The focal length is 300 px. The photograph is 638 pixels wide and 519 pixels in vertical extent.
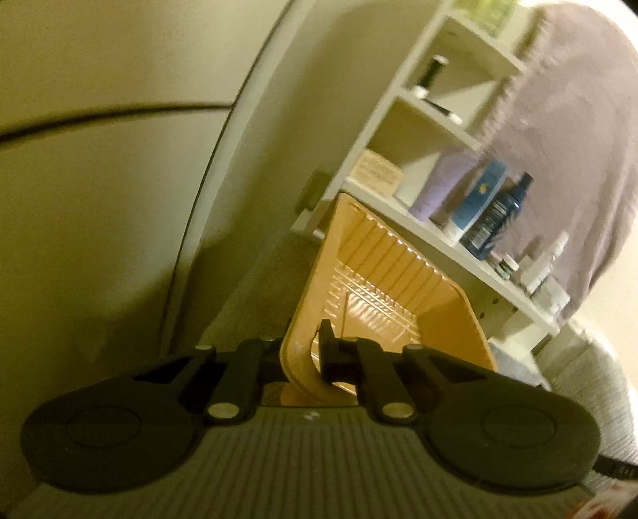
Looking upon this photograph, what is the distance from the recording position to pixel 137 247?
32.2cm

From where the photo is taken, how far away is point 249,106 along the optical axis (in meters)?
0.363

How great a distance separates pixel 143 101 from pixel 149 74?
24 millimetres

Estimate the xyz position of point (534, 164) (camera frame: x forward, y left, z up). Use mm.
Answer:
(347, -340, 137)

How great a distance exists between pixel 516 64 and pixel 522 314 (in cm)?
45.7

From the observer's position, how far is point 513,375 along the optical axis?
1.240ft

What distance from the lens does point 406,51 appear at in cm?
33.6

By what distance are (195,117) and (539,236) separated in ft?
1.766

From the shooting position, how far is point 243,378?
70mm

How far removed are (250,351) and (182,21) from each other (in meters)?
0.245

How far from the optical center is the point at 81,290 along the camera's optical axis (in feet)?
0.778

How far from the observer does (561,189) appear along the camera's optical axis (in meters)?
0.350

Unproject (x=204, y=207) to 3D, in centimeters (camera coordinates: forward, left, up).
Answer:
(44.4, 17.2, 7.2)

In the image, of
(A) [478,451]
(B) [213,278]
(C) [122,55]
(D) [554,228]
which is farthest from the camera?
(B) [213,278]

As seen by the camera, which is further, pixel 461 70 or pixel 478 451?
pixel 461 70

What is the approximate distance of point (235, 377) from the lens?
0.070 meters

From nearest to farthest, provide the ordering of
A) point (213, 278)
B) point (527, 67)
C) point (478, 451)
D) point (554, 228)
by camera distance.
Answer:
point (478, 451)
point (527, 67)
point (554, 228)
point (213, 278)

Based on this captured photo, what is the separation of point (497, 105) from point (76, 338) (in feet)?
2.064

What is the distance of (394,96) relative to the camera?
28.7cm

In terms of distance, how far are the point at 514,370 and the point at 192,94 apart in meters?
0.610

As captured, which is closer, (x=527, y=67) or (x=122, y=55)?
(x=122, y=55)

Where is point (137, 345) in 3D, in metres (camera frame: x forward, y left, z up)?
(0.478, 0.335, -0.175)

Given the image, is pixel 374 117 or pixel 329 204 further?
pixel 329 204
